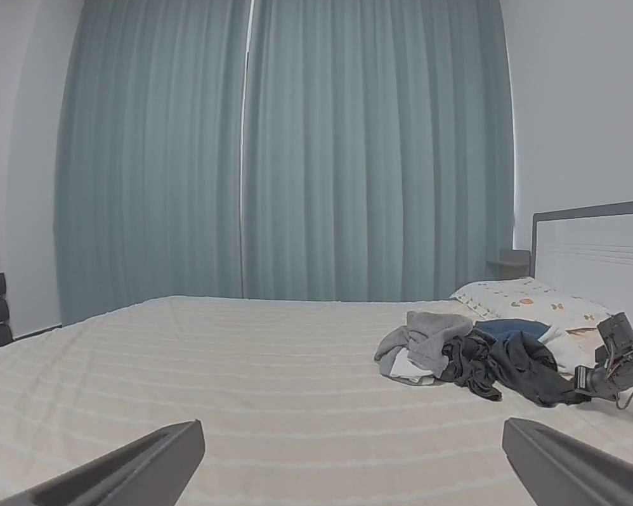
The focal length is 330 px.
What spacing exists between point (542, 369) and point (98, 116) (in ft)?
9.751

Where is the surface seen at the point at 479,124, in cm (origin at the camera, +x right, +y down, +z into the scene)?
(99.5, -80.9, 181.6)

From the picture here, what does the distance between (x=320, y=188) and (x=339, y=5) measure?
1.259 metres

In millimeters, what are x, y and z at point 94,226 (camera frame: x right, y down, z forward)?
(-1647, -204, 2213)

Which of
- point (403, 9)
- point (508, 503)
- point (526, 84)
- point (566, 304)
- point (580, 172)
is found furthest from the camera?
point (403, 9)

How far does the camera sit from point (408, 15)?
1.823 m

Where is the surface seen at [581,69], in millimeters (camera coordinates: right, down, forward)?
(1101, -803, 1026)

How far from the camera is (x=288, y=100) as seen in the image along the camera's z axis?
196.0cm

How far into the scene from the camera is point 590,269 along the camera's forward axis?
1.019m

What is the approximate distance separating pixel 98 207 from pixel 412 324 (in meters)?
2.389

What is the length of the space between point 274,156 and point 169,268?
1019 mm

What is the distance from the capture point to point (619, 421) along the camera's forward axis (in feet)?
1.278

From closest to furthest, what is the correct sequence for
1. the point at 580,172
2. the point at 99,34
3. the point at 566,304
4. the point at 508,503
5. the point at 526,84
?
the point at 508,503 < the point at 566,304 < the point at 580,172 < the point at 526,84 < the point at 99,34

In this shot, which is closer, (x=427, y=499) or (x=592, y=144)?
(x=427, y=499)

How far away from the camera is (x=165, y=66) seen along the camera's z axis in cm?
207.4

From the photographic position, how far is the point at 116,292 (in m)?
2.214

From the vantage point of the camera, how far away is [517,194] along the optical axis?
1.749 meters

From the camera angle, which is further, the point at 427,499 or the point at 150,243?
the point at 150,243

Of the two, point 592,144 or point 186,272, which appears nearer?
point 592,144

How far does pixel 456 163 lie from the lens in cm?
186.0

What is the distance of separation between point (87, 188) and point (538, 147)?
2.982 m

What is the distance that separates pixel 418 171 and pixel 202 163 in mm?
1362

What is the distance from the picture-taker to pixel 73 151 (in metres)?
2.222
